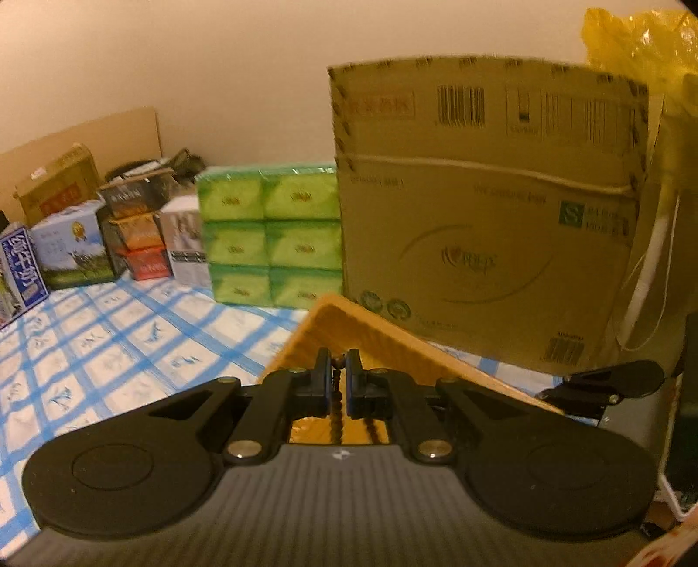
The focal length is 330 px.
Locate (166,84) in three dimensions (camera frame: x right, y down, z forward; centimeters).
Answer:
(-95.6, -104.4, 137.1)

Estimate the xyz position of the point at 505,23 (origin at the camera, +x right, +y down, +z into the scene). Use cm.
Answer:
(44.1, -67.6, 58.9)

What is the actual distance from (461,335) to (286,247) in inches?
12.28

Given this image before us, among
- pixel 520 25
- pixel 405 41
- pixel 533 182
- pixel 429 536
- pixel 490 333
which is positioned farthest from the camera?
pixel 405 41

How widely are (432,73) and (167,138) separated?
175.5cm

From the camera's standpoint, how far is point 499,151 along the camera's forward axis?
302mm

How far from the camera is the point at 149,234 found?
2.181 ft

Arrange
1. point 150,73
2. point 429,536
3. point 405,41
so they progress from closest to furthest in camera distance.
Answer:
point 429,536 → point 405,41 → point 150,73

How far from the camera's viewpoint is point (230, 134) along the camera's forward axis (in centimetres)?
131.4

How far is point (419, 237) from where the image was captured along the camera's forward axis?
41.3 centimetres

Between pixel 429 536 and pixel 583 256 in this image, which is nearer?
pixel 429 536

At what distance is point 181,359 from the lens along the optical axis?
0.469 m

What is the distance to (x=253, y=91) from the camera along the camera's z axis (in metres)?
1.149

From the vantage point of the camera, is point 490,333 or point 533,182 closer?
point 533,182

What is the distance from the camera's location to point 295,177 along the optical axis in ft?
1.610

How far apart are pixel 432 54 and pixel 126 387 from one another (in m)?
1.061

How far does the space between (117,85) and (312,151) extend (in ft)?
4.174

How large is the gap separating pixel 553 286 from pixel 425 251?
0.577ft

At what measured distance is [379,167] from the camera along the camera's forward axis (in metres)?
0.400

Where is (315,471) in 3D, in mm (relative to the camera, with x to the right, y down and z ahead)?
(-5, 37, 54)

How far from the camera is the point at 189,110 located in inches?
54.20

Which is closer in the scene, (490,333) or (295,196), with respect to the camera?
(490,333)

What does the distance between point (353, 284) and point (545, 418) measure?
467 mm
